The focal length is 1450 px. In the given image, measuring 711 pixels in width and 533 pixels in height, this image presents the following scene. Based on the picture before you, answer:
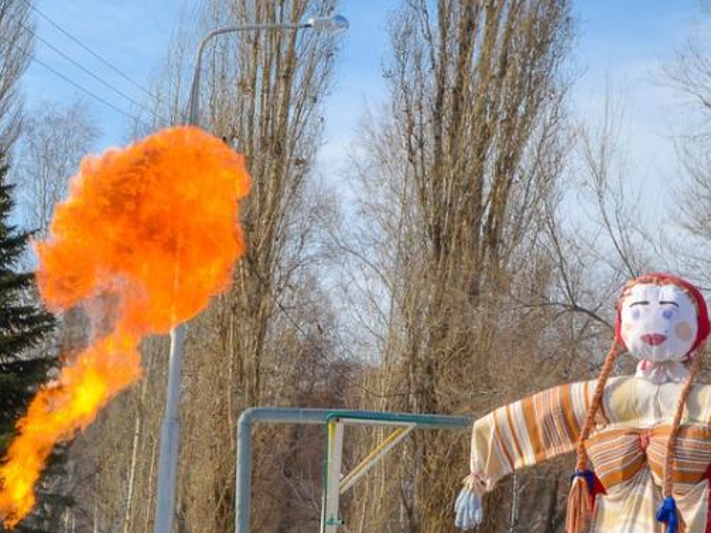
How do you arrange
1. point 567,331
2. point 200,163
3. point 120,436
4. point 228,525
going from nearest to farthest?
point 200,163
point 567,331
point 228,525
point 120,436

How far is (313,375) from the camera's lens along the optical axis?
169 ft

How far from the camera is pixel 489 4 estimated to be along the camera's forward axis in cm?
2804

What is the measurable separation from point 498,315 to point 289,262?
10.1m

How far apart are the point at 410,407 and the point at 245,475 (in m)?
5.35

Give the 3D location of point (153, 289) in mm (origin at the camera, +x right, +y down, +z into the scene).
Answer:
(-2193, 249, 15804)

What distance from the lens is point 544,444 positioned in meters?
7.10

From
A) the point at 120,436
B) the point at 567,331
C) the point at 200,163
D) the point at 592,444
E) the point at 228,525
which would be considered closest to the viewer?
the point at 592,444

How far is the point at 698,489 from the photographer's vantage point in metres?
6.39

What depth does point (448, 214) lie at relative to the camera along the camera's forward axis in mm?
27695

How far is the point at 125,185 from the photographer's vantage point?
1479 centimetres

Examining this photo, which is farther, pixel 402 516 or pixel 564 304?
pixel 402 516

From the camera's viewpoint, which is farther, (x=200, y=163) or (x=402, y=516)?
(x=402, y=516)

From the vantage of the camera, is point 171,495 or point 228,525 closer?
point 171,495

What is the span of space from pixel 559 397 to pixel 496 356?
18154mm

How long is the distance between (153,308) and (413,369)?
12.7 meters

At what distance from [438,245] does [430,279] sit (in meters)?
0.68

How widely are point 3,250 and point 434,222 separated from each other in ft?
30.0

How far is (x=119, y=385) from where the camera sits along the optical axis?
47.5 feet

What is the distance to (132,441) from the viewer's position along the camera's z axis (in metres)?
46.1

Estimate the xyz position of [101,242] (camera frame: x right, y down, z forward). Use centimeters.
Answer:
(-262, -24, 1503)

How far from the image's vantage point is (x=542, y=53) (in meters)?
28.1

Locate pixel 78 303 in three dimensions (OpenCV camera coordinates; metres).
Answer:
(-2.82, 0.38, 14.83)
